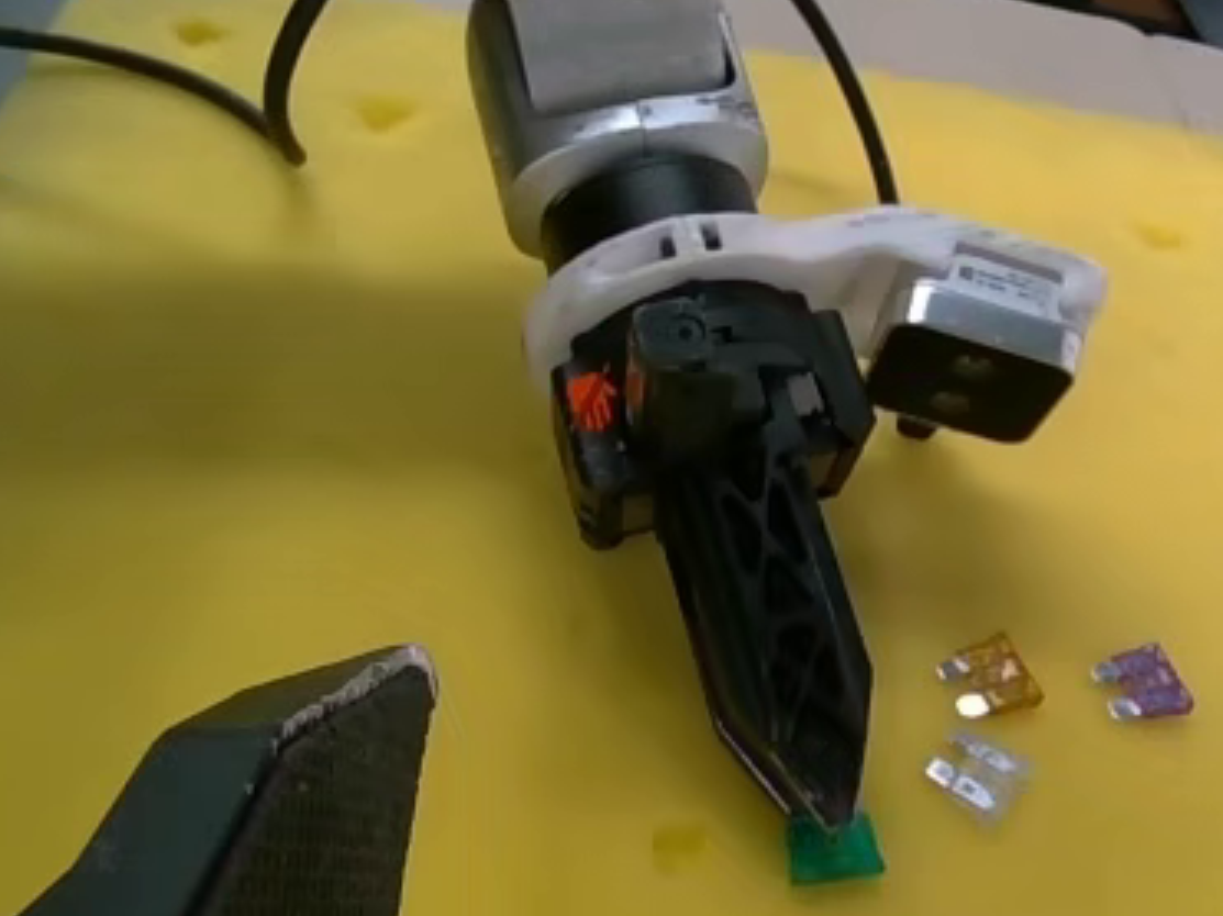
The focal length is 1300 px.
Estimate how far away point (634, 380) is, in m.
0.24
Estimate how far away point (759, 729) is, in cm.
23.8
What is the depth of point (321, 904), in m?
0.08
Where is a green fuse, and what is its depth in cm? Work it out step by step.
Position in the image: (829, 855)
Endpoints: (789, 853), (874, 844)
Apparent size = √((874 − 789)² + (853 − 844)²) = 85 px
True size ≈ 1.7 cm
Distance from the camera = focal length × true size / apparent size = 1300 × 1.7 / 85 = 26.0 cm
